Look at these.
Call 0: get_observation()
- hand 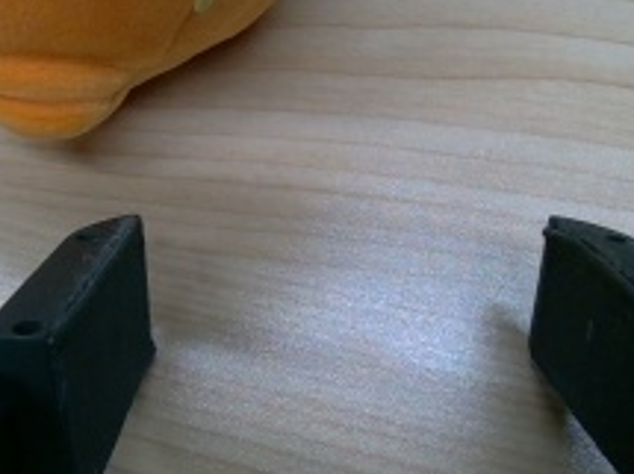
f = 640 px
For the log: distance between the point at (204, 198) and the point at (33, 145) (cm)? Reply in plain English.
Between the point at (204, 198) and the point at (33, 145), the distance is 3.7 cm.

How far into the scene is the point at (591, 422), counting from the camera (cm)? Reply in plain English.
In this image, the depth of the point at (591, 422) is roughly 8.0 cm.

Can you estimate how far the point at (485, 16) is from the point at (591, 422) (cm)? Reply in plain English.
The point at (591, 422) and the point at (485, 16) are 9.9 cm apart.

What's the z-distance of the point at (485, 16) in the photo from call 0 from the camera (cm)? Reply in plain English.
The point at (485, 16) in the photo from call 0 is at a depth of 14.6 cm.

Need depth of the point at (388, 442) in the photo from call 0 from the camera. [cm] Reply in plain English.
The distance from the camera to the point at (388, 442) in the photo from call 0 is 10.0 cm.

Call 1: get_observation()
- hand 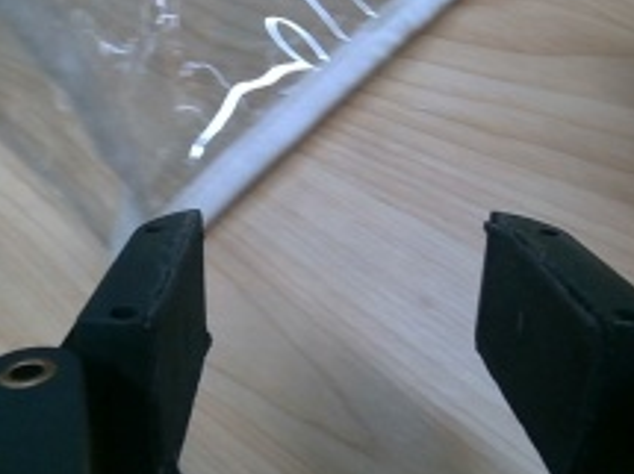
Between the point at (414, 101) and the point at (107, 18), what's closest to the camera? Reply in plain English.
Comparing the point at (414, 101) with the point at (107, 18), the nearer to the camera is the point at (414, 101).

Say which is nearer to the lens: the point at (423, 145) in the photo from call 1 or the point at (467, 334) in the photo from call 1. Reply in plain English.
Between the point at (423, 145) in the photo from call 1 and the point at (467, 334) in the photo from call 1, the one more in the foreground is the point at (467, 334) in the photo from call 1.

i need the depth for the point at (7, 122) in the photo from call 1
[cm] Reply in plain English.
The point at (7, 122) in the photo from call 1 lies at roughly 18.3 cm from the camera.

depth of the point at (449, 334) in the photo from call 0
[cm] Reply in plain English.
The point at (449, 334) in the photo from call 0 lies at roughly 10.9 cm from the camera.

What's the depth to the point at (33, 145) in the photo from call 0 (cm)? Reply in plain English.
The z-distance from the camera to the point at (33, 145) in the photo from call 0 is 12.4 cm.

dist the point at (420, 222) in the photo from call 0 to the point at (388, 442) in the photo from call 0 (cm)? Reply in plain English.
distance from the point at (420, 222) in the photo from call 0 to the point at (388, 442) in the photo from call 0 is roughly 4.1 cm

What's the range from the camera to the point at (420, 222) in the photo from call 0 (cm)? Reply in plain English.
The distance from the camera to the point at (420, 222) in the photo from call 0 is 12.0 cm.

